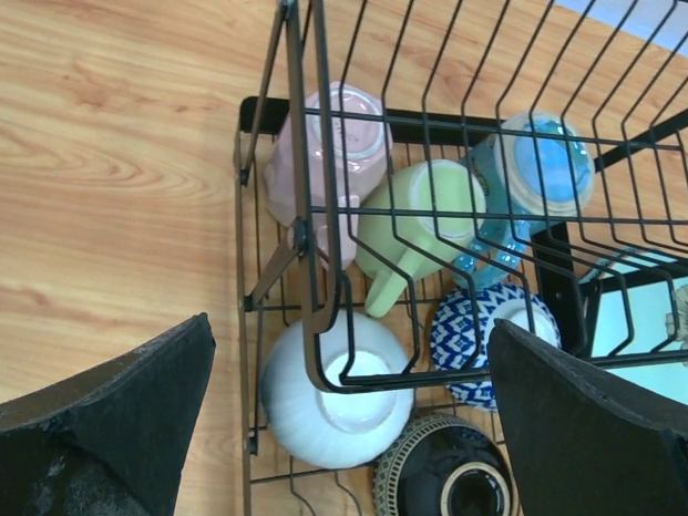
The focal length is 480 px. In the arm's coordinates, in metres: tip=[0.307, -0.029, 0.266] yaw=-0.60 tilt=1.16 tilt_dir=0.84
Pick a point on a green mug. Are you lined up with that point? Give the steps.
Green mug: at (458, 194)
Spot straight below the gripper: (270, 364)
Error right in the image ≈ 0.113 m
Error up in the image ≈ 0.113 m
Image right, in the arm's axes = (cos(yaw), sin(yaw)) = (cos(-0.60), sin(-0.60)) = (0.825, -0.565)
Image up, in the arm's axes = (-sin(yaw), cos(yaw)) = (0.565, 0.825)
Move = error right × image right + error up × image up = 0.113 × (0.825, -0.565) + 0.113 × (0.565, 0.825) = (0.157, 0.029) m
New position = tip + move = (0.307, -0.029) + (0.157, 0.029) = (0.464, 0.000) m
Distance to move = √(0.157² + 0.029²) = 0.160 m
Lined up (within 0.02 m)? 0.160 ≥ 0.02, so no
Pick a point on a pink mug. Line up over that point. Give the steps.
Pink mug: at (367, 132)
Spot straight below the gripper: (270, 364)
Error right in the image ≈ 0.045 m
Error up in the image ≈ 0.142 m
Image right, in the arm's axes = (cos(yaw), sin(yaw)) = (cos(-0.60), sin(-0.60)) = (0.825, -0.565)
Image up, in the arm's axes = (-sin(yaw), cos(yaw)) = (0.565, 0.825)
Move = error right × image right + error up × image up = 0.045 × (0.825, -0.565) + 0.142 × (0.565, 0.825) = (0.117, 0.092) m
New position = tip + move = (0.307, -0.029) + (0.117, 0.092) = (0.424, 0.063) m
Distance to move = √(0.117² + 0.092²) = 0.149 m
Lined up already (within 0.02 m)? 0.149 ≥ 0.02, so no
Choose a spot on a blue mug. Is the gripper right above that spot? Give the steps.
Blue mug: at (506, 154)
Spot straight below the gripper: (270, 364)
Error right in the image ≈ 0.146 m
Error up in the image ≈ 0.142 m
Image right, in the arm's axes = (cos(yaw), sin(yaw)) = (cos(-0.60), sin(-0.60)) = (0.825, -0.565)
Image up, in the arm's axes = (-sin(yaw), cos(yaw)) = (0.565, 0.825)
Move = error right × image right + error up × image up = 0.146 × (0.825, -0.565) + 0.142 × (0.565, 0.825) = (0.201, 0.035) m
New position = tip + move = (0.307, -0.029) + (0.201, 0.035) = (0.508, 0.006) m
Distance to move = √(0.201² + 0.035²) = 0.204 m
Lined up (within 0.02 m)? 0.204 ≥ 0.02, so no
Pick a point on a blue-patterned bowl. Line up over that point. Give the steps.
Blue-patterned bowl: at (503, 301)
Spot straight below the gripper: (270, 364)
Error right in the image ≈ 0.183 m
Error up in the image ≈ 0.053 m
Image right, in the arm's axes = (cos(yaw), sin(yaw)) = (cos(-0.60), sin(-0.60)) = (0.825, -0.565)
Image up, in the arm's axes = (-sin(yaw), cos(yaw)) = (0.565, 0.825)
Move = error right × image right + error up × image up = 0.183 × (0.825, -0.565) + 0.053 × (0.565, 0.825) = (0.181, -0.060) m
New position = tip + move = (0.307, -0.029) + (0.181, -0.060) = (0.488, -0.089) m
Distance to move = √(0.181² + (-0.060)²) = 0.191 m
Lined up already (within 0.02 m)? 0.191 ≥ 0.02, so no
